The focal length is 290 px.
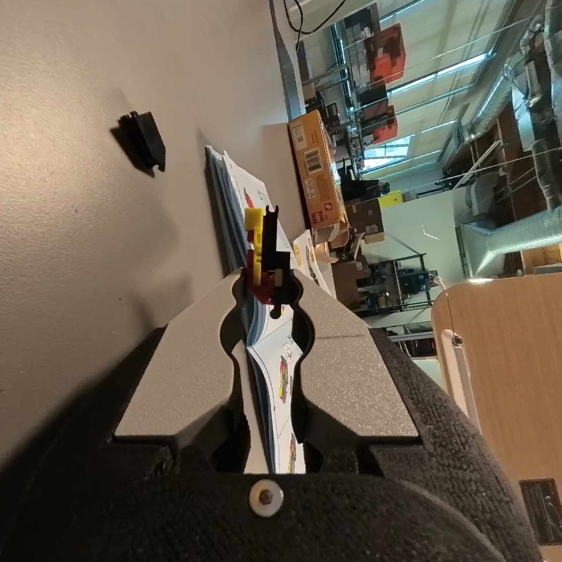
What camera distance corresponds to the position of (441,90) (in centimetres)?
509.7

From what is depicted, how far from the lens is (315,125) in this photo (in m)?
0.420

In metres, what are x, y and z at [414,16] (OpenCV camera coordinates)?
(1.552, -3.087, 3.681)

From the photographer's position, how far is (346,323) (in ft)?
0.321

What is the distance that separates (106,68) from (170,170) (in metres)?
0.045

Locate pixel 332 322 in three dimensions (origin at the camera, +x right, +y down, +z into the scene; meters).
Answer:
(0.017, 0.015, 0.098)

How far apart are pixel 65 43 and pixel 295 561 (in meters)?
0.165

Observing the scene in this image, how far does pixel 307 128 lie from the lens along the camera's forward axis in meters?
0.424

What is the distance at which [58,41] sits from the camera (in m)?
0.104

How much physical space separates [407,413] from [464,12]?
5.367m

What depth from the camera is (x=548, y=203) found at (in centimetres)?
364.8

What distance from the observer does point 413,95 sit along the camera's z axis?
512.0 centimetres

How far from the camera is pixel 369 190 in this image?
392.5 cm

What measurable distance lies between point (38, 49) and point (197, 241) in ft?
0.298

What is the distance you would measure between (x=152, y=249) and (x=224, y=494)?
0.106 m

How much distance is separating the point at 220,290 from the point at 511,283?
441 mm

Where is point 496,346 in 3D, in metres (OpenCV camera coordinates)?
(0.279, 0.088, 0.384)

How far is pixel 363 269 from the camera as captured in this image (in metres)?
3.947
